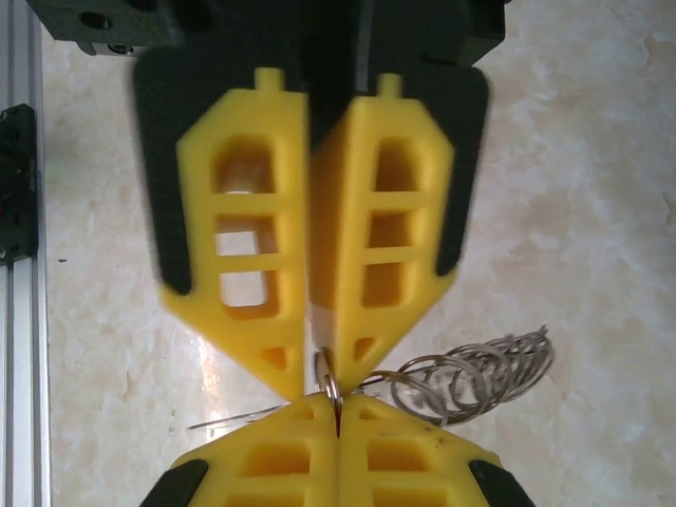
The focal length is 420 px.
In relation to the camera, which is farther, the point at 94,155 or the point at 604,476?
the point at 94,155

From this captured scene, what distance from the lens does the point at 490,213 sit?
371 mm

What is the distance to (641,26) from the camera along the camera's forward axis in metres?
0.394

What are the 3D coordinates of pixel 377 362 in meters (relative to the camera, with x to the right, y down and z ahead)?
(0.009, 0.023, 0.090)

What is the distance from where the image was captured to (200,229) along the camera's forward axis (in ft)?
0.231

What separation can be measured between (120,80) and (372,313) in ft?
1.762

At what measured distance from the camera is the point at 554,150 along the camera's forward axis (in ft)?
1.233

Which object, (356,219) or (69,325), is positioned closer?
(356,219)

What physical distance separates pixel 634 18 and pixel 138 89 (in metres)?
0.505

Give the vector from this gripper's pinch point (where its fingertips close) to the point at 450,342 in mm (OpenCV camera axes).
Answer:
(93, 36, 254)

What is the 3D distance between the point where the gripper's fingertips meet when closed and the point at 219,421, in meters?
0.309

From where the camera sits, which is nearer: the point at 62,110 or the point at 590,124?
the point at 590,124

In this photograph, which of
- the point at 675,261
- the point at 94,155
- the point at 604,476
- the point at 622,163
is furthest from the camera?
the point at 94,155

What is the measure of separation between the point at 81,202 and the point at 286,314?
0.469m

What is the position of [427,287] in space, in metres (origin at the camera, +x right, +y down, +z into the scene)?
(0.019, 0.006, 0.087)

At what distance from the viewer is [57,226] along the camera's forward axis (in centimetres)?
45.1

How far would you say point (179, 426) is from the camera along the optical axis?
0.368 m

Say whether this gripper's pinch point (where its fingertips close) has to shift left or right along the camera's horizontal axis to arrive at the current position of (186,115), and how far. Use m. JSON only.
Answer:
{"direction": "left", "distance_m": 0.024}

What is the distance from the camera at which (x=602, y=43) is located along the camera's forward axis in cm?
39.6

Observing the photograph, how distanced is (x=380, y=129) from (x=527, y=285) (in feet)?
1.042

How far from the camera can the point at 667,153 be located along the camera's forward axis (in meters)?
0.357

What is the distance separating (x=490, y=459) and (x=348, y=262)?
41mm

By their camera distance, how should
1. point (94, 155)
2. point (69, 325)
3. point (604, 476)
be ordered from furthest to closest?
1. point (94, 155)
2. point (69, 325)
3. point (604, 476)

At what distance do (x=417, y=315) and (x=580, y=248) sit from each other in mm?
322

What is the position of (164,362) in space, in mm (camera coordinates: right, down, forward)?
(-163, 98, 387)

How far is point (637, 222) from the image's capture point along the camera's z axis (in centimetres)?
34.6

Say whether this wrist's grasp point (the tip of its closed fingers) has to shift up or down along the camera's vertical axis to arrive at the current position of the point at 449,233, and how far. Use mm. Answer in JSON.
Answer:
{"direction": "up", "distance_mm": 40}
